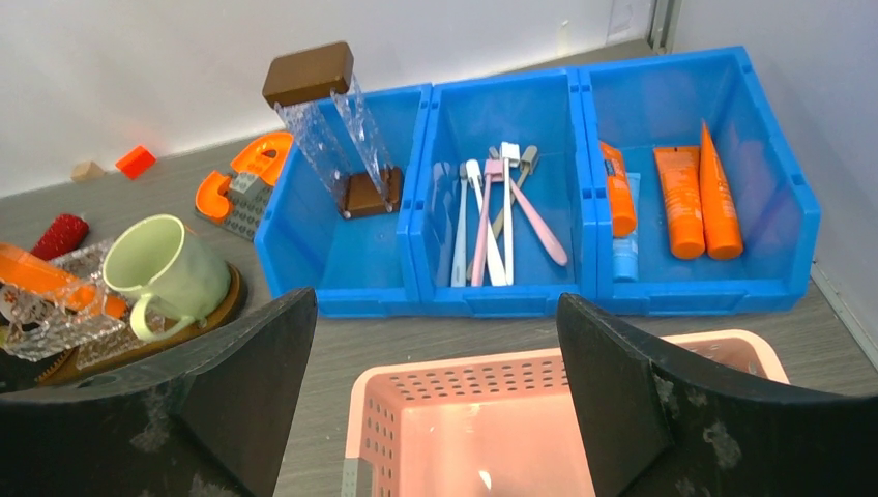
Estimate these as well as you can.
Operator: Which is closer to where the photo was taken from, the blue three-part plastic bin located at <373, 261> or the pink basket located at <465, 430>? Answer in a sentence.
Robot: Of the blue three-part plastic bin located at <373, 261> and the pink basket located at <465, 430>, the camera is closer to the pink basket.
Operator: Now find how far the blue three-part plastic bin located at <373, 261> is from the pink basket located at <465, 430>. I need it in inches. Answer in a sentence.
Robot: The distance from the pink basket located at <465, 430> to the blue three-part plastic bin located at <373, 261> is 8.4 inches.
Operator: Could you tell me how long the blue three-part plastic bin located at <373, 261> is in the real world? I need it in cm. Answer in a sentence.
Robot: Measured end to end, the blue three-part plastic bin located at <373, 261> is approximately 45.2 centimetres.
